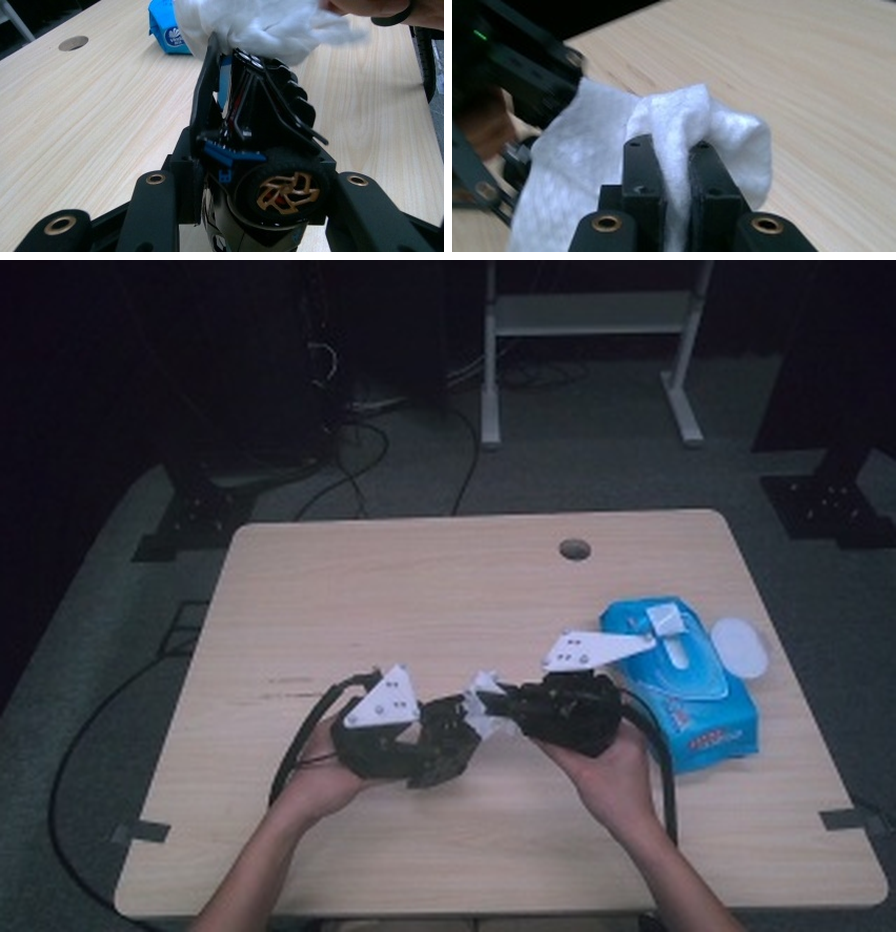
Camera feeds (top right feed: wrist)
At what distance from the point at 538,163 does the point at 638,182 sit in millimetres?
45

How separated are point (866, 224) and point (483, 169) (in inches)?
9.36

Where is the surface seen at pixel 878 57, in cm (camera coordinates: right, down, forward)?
(20.2, -6.8, 39.4)

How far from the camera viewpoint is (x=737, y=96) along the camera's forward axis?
0.366 meters

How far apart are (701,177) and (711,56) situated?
356 mm

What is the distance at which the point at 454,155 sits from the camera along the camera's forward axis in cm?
12.5

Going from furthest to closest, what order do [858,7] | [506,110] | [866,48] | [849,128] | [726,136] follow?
1. [858,7]
2. [866,48]
3. [849,128]
4. [506,110]
5. [726,136]

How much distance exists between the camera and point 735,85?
1.250ft

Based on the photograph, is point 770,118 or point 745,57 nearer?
point 770,118

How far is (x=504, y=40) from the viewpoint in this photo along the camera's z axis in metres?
0.161

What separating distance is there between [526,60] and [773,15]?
39.4 cm

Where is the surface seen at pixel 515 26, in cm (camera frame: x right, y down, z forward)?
(-7.0, -4.4, 15.6)

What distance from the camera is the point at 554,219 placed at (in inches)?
4.06

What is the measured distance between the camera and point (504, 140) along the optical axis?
7.66 inches

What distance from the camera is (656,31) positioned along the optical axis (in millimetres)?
483

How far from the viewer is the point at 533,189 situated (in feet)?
0.336

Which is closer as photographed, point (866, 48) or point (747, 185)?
point (747, 185)

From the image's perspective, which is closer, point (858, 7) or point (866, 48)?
point (866, 48)

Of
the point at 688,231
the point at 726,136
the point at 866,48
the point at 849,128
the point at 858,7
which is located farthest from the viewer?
the point at 858,7

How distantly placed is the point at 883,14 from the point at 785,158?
26.9 cm

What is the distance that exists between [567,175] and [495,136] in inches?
4.00

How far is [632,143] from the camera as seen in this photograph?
0.095 m

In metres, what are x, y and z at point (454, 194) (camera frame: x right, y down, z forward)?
(-0.082, 0.025, 0.127)
